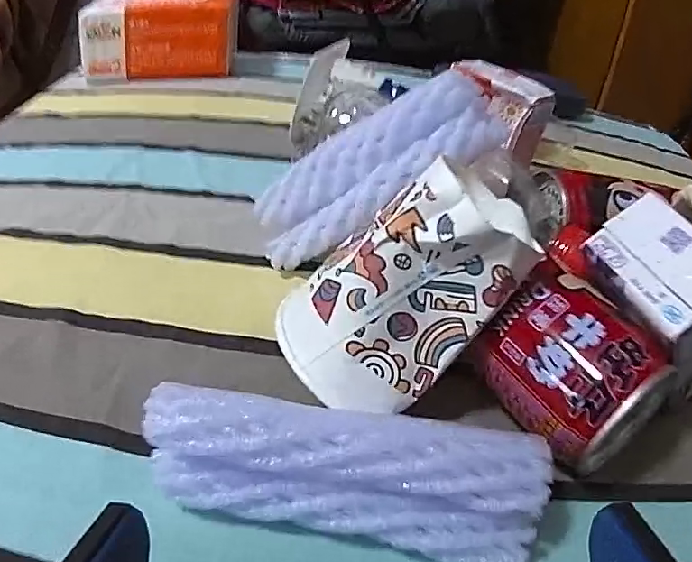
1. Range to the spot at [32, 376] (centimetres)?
17.3cm.
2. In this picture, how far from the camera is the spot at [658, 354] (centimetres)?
14.8cm.
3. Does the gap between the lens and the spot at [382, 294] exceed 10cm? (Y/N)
Y.
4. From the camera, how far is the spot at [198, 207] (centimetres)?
26.6cm.
